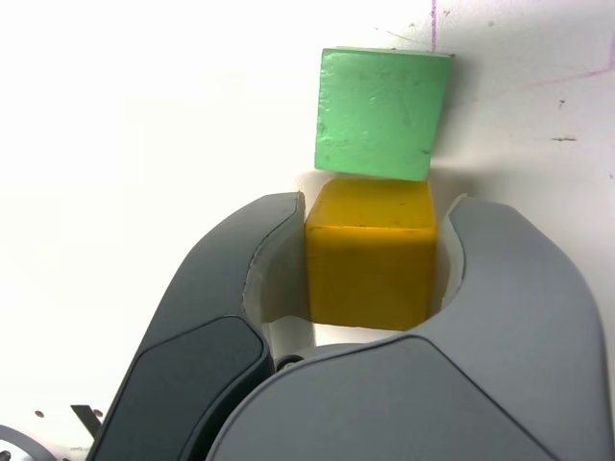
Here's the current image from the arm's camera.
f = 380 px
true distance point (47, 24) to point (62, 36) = 8 millimeters.
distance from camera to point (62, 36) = 171 millimeters.
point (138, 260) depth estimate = 224 millimeters.
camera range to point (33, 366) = 295 millimeters.
